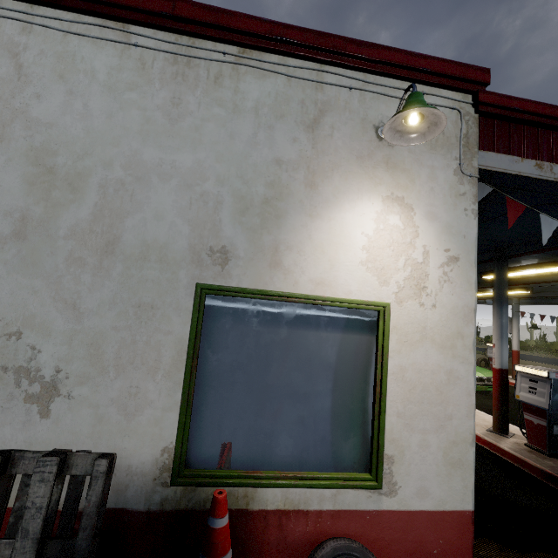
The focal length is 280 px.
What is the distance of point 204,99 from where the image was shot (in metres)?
2.53

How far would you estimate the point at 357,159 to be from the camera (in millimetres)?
2674

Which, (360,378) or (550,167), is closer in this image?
(360,378)

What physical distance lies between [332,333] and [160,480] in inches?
71.0

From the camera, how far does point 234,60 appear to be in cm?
261

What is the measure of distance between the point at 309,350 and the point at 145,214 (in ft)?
6.04

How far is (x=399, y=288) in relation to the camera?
260cm

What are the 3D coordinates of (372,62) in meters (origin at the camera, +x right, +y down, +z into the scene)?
(0.92, -2.13, 2.74)

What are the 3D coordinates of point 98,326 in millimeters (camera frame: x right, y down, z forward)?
(-1434, 379, 2223)

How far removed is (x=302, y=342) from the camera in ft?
8.13

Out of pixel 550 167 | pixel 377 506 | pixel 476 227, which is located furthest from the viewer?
pixel 550 167

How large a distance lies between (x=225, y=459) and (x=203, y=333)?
1041 mm

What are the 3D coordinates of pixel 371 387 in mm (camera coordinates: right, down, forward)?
(839, 981, 2521)

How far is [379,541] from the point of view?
2340 mm

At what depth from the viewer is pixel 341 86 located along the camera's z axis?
2723 mm

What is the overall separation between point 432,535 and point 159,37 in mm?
4993

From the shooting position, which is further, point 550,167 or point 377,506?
point 550,167

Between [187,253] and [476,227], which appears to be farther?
[476,227]

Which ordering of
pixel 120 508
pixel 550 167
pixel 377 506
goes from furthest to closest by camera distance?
pixel 550 167
pixel 377 506
pixel 120 508

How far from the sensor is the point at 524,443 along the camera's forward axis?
18.1ft

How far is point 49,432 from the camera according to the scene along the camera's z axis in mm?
2104

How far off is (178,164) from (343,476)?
303cm

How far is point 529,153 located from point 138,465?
475 cm
